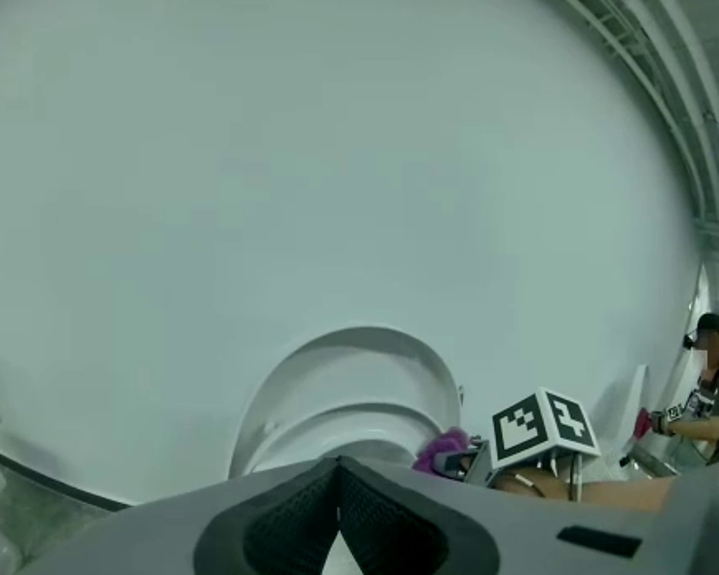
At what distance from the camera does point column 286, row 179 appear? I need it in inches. about 22.9 inches
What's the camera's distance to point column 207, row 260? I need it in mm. about 549 millimetres
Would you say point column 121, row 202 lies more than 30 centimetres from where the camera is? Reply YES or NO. YES
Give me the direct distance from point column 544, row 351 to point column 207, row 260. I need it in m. about 1.207 metres
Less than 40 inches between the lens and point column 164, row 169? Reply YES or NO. YES
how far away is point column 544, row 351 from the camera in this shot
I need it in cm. about 88.8 centimetres
